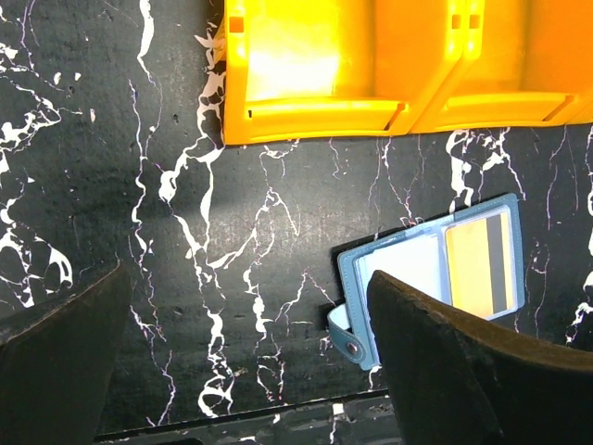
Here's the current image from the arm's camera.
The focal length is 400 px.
> is the orange tray at pixel (x=302, y=56) closer than 500 millimetres to the camera
yes
> I want to know how far the spot at (x=528, y=371) is from the camera. Answer in millimetres.
65
> Which one is more distant from the lens: the spot at (x=461, y=254) or the spot at (x=553, y=324)?
spot at (x=553, y=324)
> Say how far the spot at (x=67, y=222) is from the orange tray at pixel (x=302, y=56). Answer in millimetres.
189
> Estimate the true distance between the spot at (x=553, y=324) and the spot at (x=528, y=371). Answer in millimetres.
387
> Which lies at a shorter distance from the camera: the spot at (x=247, y=247) or the spot at (x=67, y=222)?
spot at (x=67, y=222)
